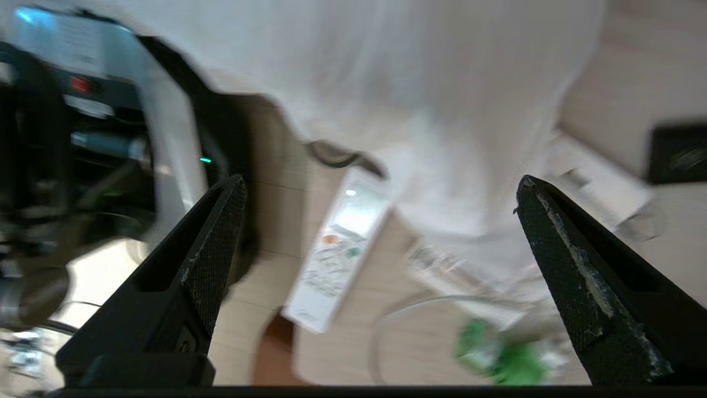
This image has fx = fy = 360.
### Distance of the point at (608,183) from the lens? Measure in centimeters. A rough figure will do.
29 centimeters.

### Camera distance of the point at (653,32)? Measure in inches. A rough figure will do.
11 inches.

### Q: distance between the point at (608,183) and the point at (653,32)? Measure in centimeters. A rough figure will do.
12 centimeters.

